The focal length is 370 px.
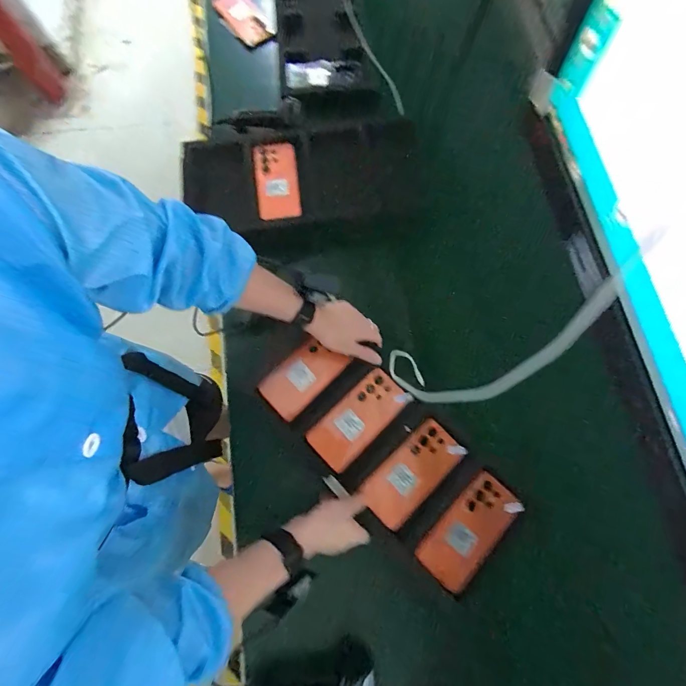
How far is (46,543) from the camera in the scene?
0.265 m

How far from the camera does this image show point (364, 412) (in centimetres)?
60.9

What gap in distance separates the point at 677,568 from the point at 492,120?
4.126 ft

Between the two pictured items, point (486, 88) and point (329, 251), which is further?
point (486, 88)

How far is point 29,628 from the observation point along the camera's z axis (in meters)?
0.238

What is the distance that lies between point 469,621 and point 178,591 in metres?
0.439

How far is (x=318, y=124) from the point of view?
0.746m

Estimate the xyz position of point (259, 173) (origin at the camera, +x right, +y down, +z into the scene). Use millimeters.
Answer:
(-166, -338, 728)

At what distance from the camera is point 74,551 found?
289 millimetres

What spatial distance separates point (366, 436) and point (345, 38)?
869 mm

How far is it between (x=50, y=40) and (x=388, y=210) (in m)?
1.886

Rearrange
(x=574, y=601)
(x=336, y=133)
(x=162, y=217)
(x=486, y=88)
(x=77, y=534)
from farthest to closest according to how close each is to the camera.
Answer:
1. (x=486, y=88)
2. (x=336, y=133)
3. (x=574, y=601)
4. (x=162, y=217)
5. (x=77, y=534)

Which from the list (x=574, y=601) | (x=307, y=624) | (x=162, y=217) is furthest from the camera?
(x=307, y=624)

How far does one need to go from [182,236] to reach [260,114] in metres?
0.524

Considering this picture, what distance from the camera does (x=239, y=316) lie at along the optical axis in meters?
0.682

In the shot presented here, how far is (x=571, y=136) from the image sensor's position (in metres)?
0.249

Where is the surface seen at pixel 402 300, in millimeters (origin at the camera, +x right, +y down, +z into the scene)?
(118, -84, 722)

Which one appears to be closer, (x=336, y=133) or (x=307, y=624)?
(x=307, y=624)

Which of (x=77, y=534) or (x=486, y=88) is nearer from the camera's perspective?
(x=77, y=534)

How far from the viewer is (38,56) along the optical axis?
4.935ft

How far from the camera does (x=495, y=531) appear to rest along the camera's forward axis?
563 millimetres

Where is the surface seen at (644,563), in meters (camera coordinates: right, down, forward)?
(0.387, 0.284, 0.469)

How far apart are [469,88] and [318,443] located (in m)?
1.261
